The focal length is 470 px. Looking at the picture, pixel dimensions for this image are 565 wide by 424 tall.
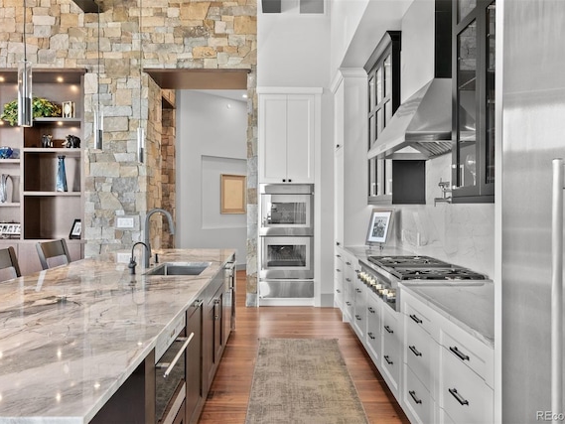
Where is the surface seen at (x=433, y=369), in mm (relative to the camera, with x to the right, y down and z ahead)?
(703, 736, 2200)

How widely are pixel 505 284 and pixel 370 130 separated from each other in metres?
3.88

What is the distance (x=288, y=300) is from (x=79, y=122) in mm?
3670

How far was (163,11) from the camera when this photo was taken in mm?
6154

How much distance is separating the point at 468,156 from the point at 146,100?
4.71m

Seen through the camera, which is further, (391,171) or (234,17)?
(234,17)

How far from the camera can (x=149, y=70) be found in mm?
6178

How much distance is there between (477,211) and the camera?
3126 mm

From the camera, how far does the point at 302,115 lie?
20.2 feet

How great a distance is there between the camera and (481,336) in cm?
164

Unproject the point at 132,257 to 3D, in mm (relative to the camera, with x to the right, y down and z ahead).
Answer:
(-981, 299, 3091)

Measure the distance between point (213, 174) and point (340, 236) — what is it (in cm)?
458

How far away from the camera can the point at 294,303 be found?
6141 mm

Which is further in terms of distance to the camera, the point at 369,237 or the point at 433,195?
the point at 369,237

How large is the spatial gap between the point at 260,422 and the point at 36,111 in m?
5.13

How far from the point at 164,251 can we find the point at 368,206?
7.76 feet

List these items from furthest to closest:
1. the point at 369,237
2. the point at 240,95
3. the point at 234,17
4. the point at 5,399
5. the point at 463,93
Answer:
1. the point at 240,95
2. the point at 234,17
3. the point at 369,237
4. the point at 463,93
5. the point at 5,399

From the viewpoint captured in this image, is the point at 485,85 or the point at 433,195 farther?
the point at 433,195

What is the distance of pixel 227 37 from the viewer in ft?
20.3

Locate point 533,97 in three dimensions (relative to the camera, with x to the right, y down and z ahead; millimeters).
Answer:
(654, -298, 1230)

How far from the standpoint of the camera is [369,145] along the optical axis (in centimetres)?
517

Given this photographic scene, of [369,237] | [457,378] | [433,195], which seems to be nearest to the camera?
[457,378]

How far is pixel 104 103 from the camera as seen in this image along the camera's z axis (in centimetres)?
616
